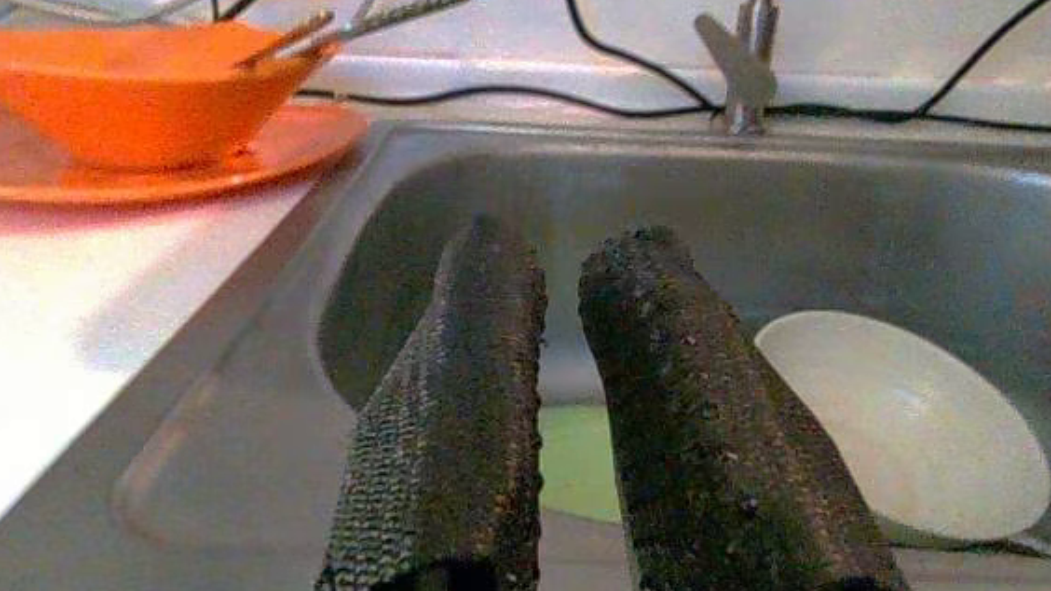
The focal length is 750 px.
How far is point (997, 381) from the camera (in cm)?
48.8
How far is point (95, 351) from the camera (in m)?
0.226
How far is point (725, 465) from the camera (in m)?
0.062
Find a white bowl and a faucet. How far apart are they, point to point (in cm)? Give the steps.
White bowl: pixel (949, 467), depth ~ 40.2 cm
Faucet: pixel (742, 56), depth ~ 47.5 cm
Offset in the image plane ~ 25.3 cm
Depth offset = 47.5 - 40.2 = 7.3 cm
Total distance = sqrt(offset in the image plane**2 + depth offset**2) = sqrt(25.3**2 + 7.3**2) = 26.3 cm
